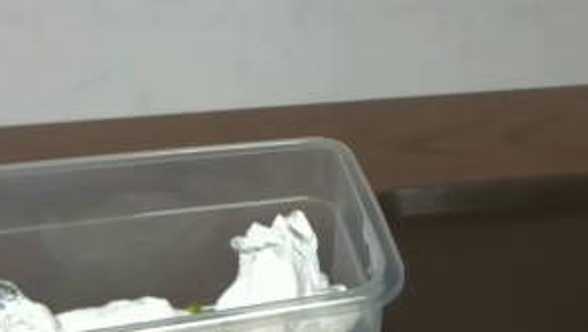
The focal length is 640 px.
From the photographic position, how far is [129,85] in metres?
0.616

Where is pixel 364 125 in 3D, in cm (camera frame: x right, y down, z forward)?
(6.5, -3.7, 58.6)

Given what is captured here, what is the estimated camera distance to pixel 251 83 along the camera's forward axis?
62.3 centimetres

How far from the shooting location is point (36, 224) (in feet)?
1.108

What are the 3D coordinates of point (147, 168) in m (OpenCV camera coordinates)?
(-0.072, 0.002, 0.335)

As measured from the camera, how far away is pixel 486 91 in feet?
2.091

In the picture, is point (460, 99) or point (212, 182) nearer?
point (212, 182)

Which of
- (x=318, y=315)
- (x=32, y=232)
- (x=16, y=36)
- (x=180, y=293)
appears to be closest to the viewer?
(x=318, y=315)

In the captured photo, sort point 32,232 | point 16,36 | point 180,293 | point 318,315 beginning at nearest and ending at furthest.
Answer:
point 318,315, point 32,232, point 180,293, point 16,36

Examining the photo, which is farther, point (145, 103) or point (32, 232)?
point (145, 103)

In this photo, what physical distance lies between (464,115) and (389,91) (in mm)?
83

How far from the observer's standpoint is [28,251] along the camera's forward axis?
34.3 cm

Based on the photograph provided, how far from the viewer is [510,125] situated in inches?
22.44

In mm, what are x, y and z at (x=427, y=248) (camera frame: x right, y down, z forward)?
(88, 54, 412)

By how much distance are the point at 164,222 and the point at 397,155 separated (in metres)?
0.244

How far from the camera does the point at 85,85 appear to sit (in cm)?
61.4

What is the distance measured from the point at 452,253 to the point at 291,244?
13.0 cm

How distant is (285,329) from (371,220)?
0.059 meters

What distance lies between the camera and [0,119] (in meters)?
0.621

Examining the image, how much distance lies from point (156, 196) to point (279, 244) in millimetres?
67

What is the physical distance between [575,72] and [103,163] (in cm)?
50.5

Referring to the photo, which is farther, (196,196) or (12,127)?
(12,127)

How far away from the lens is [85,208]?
0.338 meters
